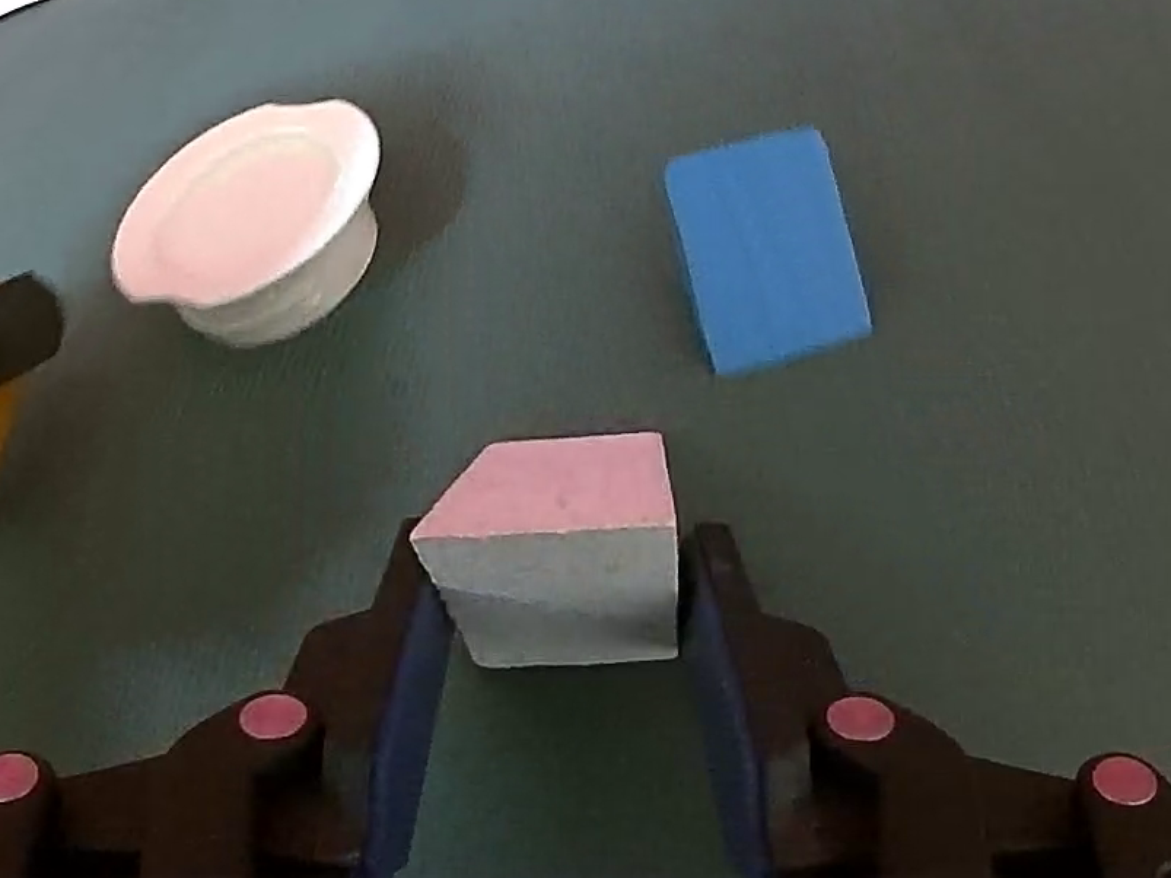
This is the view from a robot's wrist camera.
Verify: width of the pale pink block > 0.8 inches? (yes/no)
yes
From this vantage point, how far off is the blue wedge?
Its depth is about 6.0 inches.
What distance is there between the white dish @ (253, 223) and the blue wedge @ (770, 253)?
4.1 inches or so.
